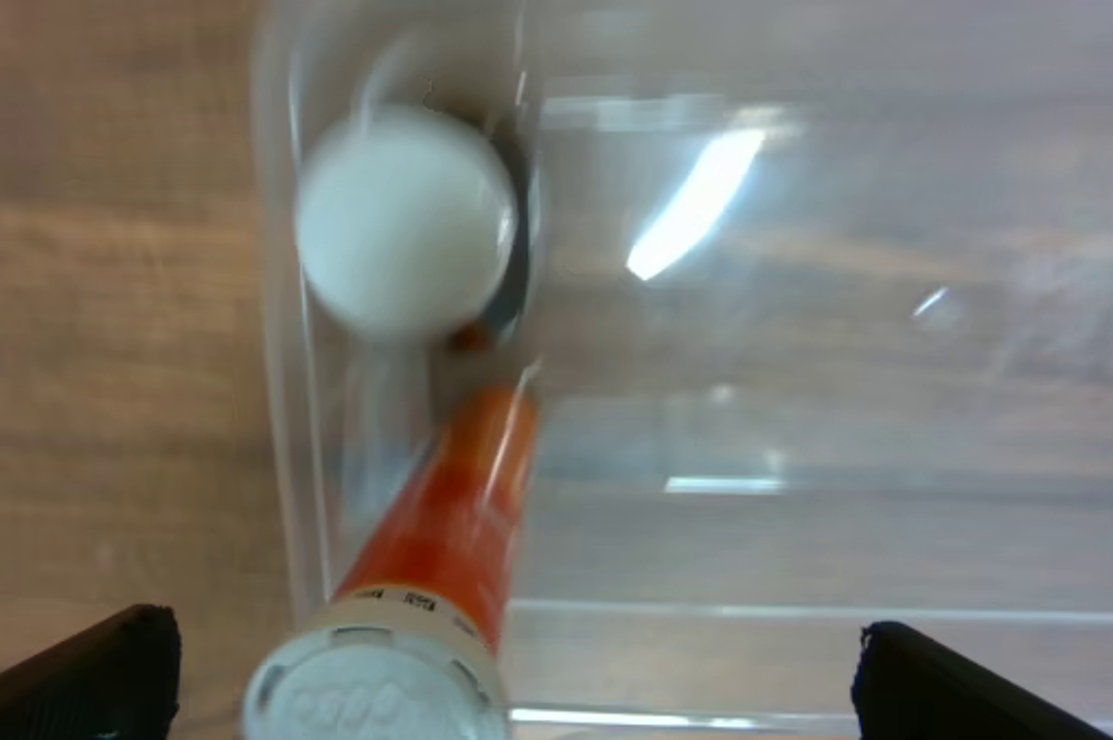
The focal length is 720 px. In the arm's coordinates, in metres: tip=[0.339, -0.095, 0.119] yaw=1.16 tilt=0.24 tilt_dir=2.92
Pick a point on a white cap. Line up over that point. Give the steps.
White cap: pixel (373, 703)
Going straight down, the gripper lands at: (508, 647)
Error right in the image ≈ -0.015 m
Error up in the image ≈ -0.001 m
Image right, in the arm's axes = (cos(yaw), sin(yaw)) = (cos(1.16), sin(1.16)) = (0.399, 0.917)
Image up, in the arm's axes = (-sin(yaw), cos(yaw)) = (-0.917, 0.399)
Move = error right × image right + error up × image up = -0.015 × (0.399, 0.917) + (-0.001) × (-0.917, 0.399) = (-0.005, -0.014) m
New position = tip + move = (0.339, -0.095) + (-0.005, -0.014) = (0.334, -0.109) m
Distance to move = √((-0.005)² + (-0.014)²) = 0.015 m
Already lined up (within 0.02 m)? 0.015 < 0.02, so yes
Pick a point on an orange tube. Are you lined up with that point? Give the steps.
Orange tube: pixel (441, 548)
Going straight down, the gripper lands at: (508, 647)
Error right in the image ≈ -0.012 m
Error up in the image ≈ 0.005 m
Image right, in the arm's axes = (cos(yaw), sin(yaw)) = (cos(1.16), sin(1.16)) = (0.399, 0.917)
Image up, in the arm's axes = (-sin(yaw), cos(yaw)) = (-0.917, 0.399)
Move = error right × image right + error up × image up = -0.012 × (0.399, 0.917) + 0.005 × (-0.917, 0.399) = (-0.009, -0.009) m
New position = tip + move = (0.339, -0.095) + (-0.009, -0.009) = (0.330, -0.104) m
Distance to move = √((-0.009)² + (-0.009)²) = 0.013 m
Lined up (within 0.02 m)? 0.013 < 0.02, so yes
